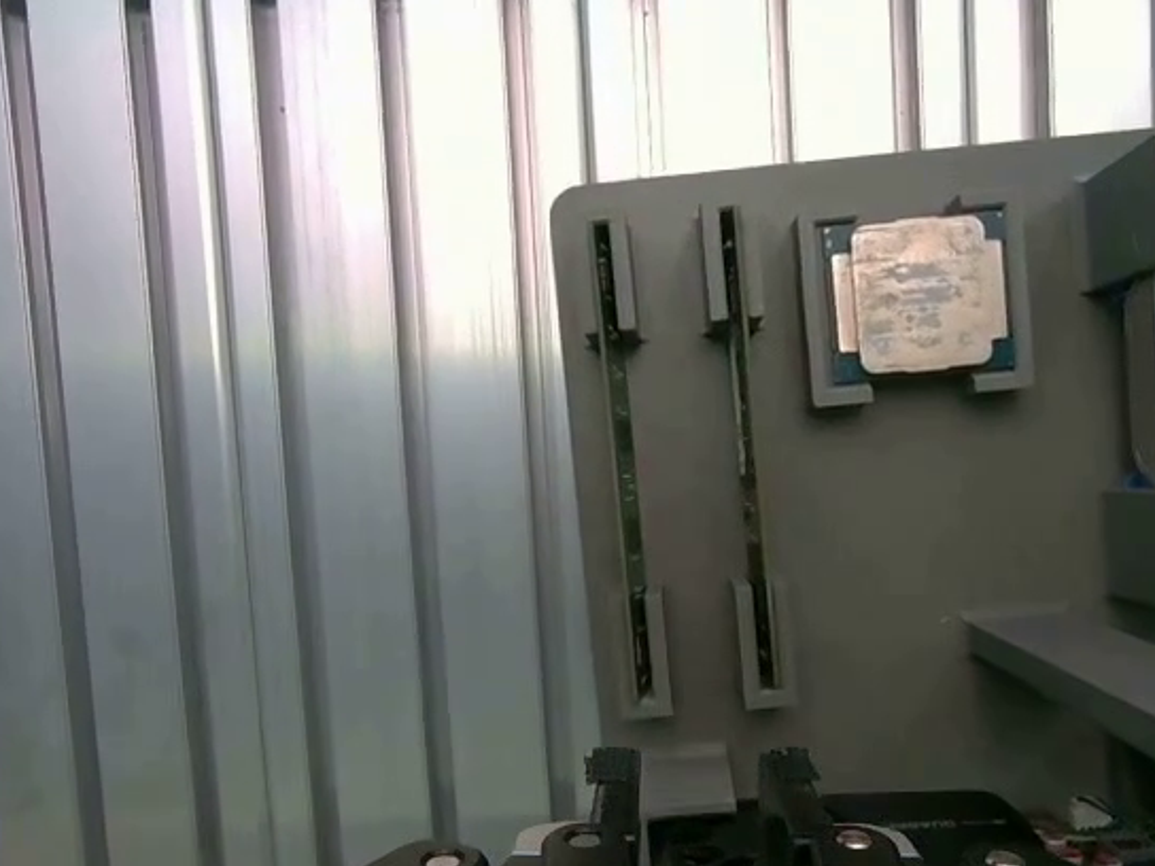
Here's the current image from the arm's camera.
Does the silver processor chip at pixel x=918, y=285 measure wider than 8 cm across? No.
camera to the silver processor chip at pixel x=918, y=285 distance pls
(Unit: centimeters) 23.9 cm.
